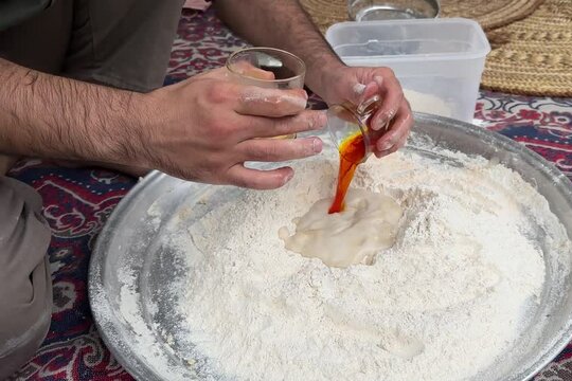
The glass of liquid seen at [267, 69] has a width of 0.078 m.
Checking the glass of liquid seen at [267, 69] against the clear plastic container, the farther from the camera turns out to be the clear plastic container.
